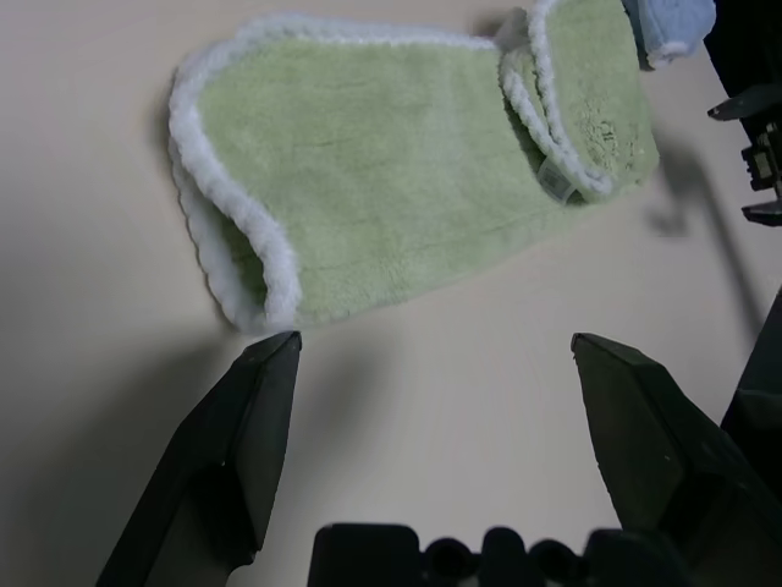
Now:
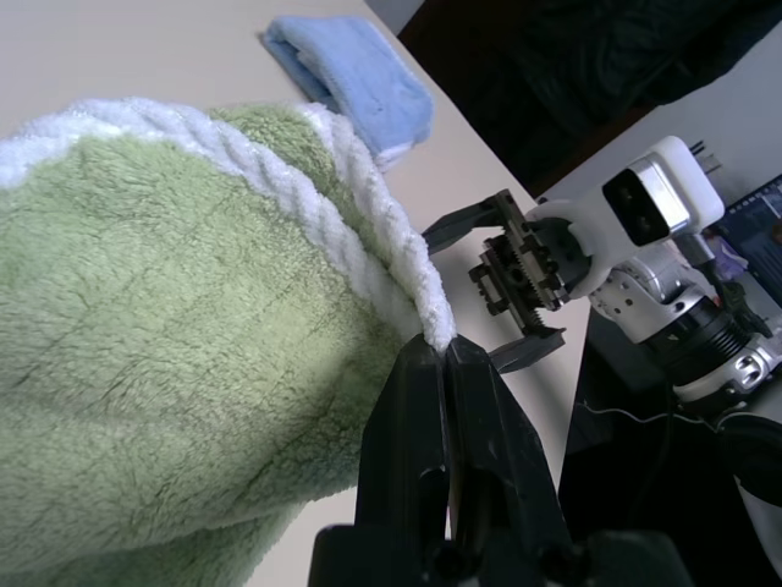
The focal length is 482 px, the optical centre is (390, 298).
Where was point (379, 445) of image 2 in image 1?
on the gripper
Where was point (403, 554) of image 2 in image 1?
on the gripper
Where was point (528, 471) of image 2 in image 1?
on the gripper
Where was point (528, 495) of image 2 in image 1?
on the gripper
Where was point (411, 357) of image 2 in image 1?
on the gripper
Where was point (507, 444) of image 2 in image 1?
on the gripper
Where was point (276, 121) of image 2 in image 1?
out of view
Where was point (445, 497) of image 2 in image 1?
on the gripper
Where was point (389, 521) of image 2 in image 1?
on the gripper
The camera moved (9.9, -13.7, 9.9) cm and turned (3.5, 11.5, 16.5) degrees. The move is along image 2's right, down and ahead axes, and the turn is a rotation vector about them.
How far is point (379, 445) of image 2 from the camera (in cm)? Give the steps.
Same point in image 1: it moves with the camera, so can't triangulate
Depth by eye ≈ 8.3 cm
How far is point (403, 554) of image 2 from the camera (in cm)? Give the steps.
Same point in image 1: it moves with the camera, so can't triangulate
Depth by eye ≈ 6.0 cm
